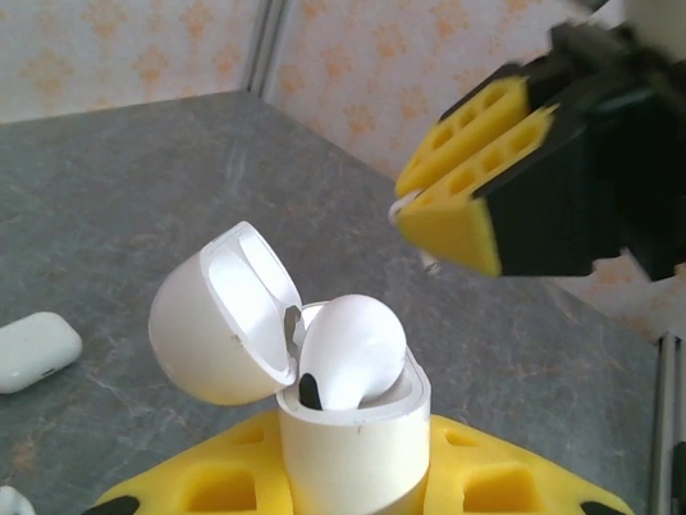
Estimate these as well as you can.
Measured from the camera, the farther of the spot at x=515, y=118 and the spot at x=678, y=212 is the spot at x=515, y=118.
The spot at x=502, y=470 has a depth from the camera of 68 mm.
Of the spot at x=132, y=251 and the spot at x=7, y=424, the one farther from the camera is the spot at x=132, y=251.
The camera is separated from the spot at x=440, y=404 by 425 mm.
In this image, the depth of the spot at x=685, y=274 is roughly 621 mm.
